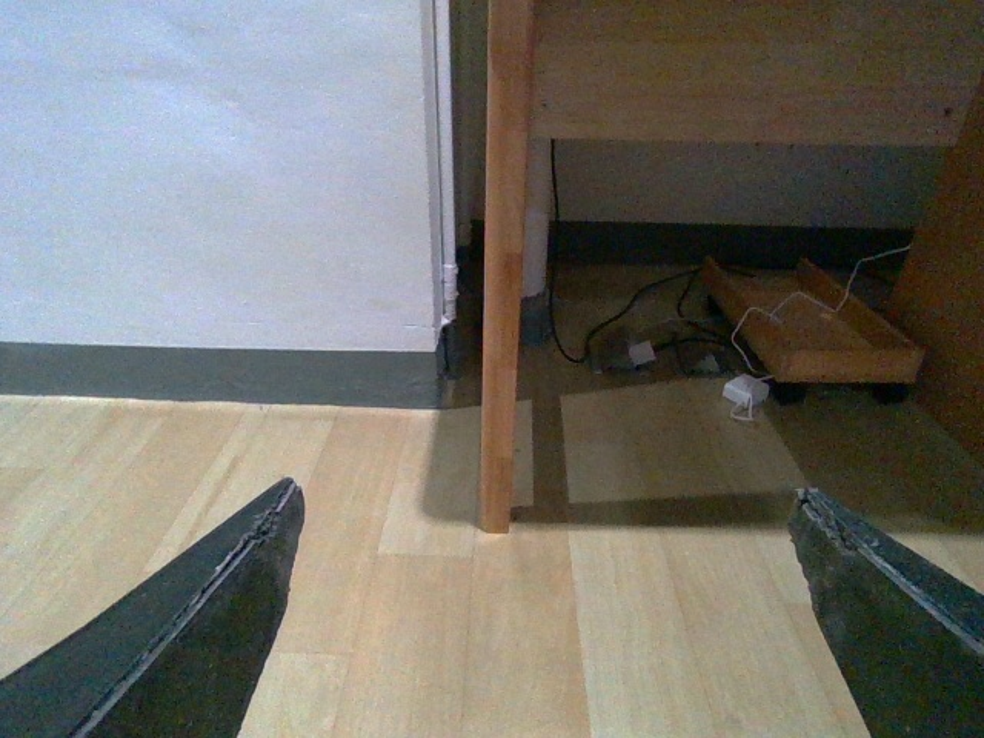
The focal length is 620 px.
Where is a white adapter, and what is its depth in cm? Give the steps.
Position in the image: (746, 391)
Endpoints: (728, 383), (764, 401)
Size in the image = √((764 − 728)² + (401 − 383)²) = 40 px
Real size ≈ 6.6 cm
Depth = focal length × real size ÷ size in the image = 620 × 6.6 ÷ 40 = 102.3 cm
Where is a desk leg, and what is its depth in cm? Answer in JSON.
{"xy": [511, 176], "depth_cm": 58.0}
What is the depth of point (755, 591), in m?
0.723
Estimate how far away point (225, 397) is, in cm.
108.4
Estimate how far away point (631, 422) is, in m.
1.019
